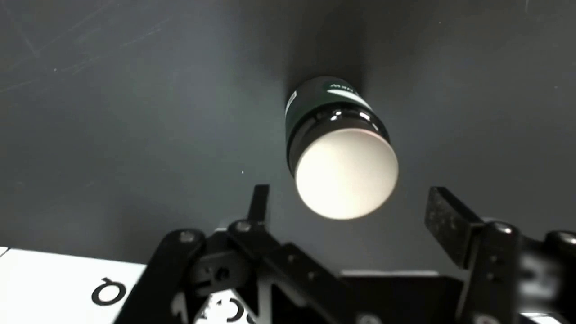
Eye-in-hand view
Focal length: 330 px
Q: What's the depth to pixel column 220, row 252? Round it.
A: Pixel column 220, row 252 sits about 0.11 meters away.
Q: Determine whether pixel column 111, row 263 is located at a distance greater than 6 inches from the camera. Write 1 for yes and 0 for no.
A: 1
